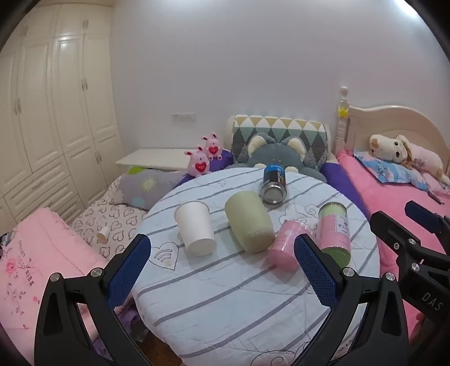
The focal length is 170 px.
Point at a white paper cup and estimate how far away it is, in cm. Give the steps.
Pixel: (195, 231)
Edge pixels: (179, 232), (211, 225)
Apparent size = √((211 - 179)² + (232 - 225)²) = 33 px
Real size ≈ 6.0 cm
Distance = focal length × real size / apparent size = 170 × 6.0 / 33 = 30.9 cm
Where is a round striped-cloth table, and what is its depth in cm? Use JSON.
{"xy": [225, 296], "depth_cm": 22.8}
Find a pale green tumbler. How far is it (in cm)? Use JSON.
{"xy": [249, 221], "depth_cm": 29.6}
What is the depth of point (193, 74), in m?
1.238
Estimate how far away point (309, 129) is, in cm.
104.6
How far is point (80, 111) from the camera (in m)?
1.227
